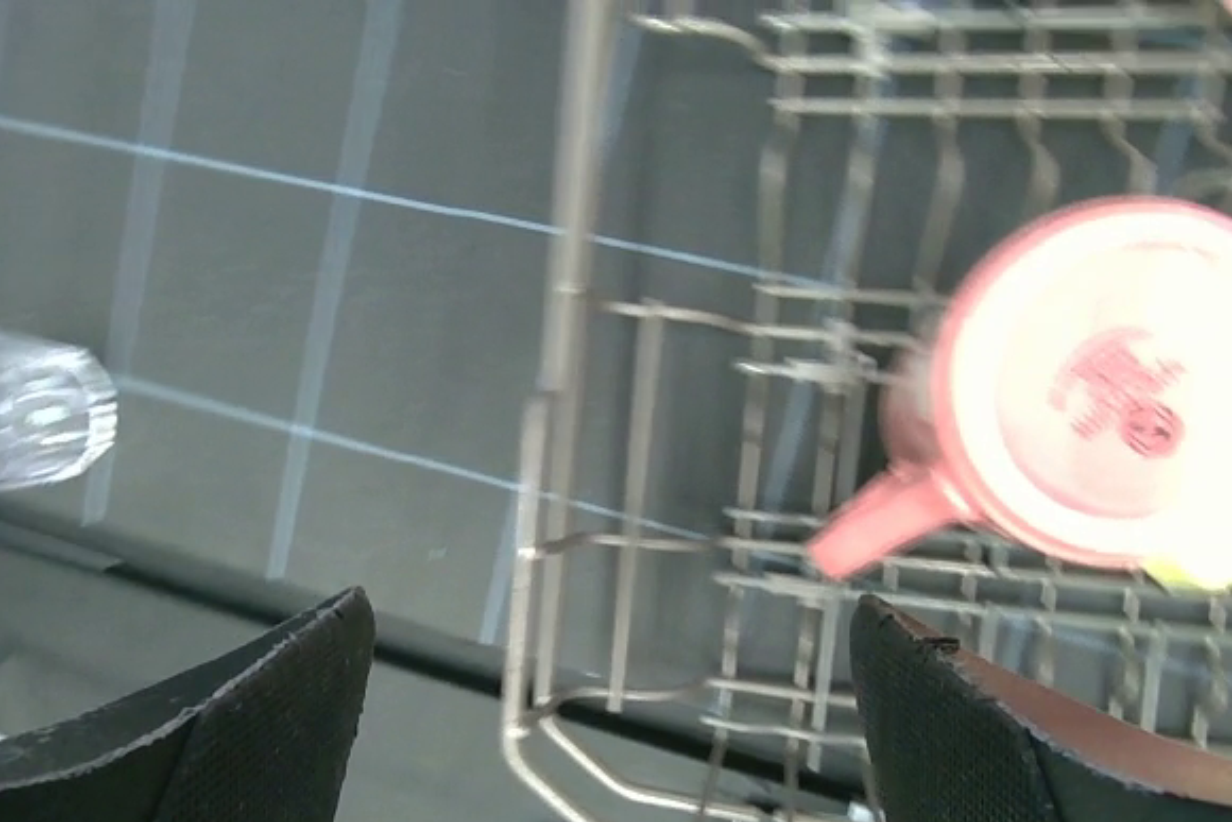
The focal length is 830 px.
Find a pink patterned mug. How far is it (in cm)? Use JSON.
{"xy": [1099, 398], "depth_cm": 19.2}
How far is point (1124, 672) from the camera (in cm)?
30.0
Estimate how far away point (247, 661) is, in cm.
10.6
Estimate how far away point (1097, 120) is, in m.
0.294
